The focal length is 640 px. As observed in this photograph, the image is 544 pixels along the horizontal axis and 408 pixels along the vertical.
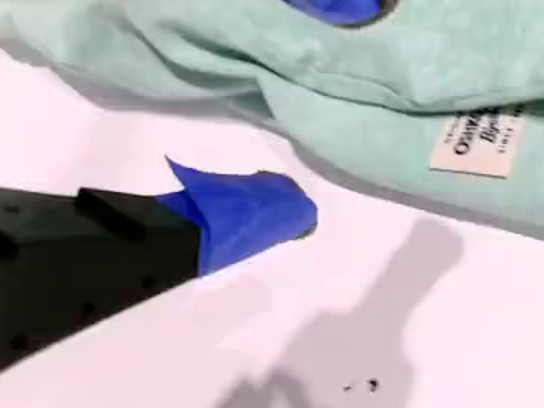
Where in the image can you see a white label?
[477, 143]

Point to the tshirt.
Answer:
(529, 15)

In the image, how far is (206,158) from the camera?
0.680 feet

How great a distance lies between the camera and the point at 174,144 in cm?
21.6

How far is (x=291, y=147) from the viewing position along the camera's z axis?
191mm

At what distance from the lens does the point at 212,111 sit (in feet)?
0.69

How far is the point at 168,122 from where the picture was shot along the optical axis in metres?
0.22

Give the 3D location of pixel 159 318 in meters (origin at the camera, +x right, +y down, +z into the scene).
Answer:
(-0.033, 0.038, 0.201)

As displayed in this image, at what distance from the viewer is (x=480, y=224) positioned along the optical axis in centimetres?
15.4

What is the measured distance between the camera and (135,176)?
0.724ft

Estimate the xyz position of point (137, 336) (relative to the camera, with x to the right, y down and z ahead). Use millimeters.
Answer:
(-40, 45, 204)

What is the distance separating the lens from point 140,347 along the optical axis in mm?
203
